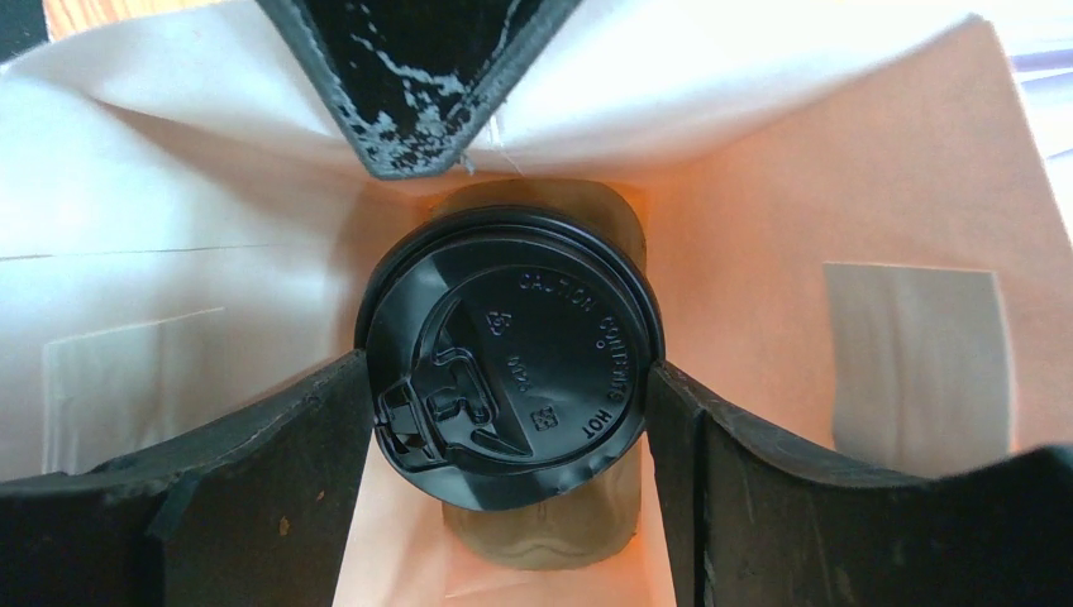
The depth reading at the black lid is 14 centimeters.
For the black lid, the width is 8 centimeters.
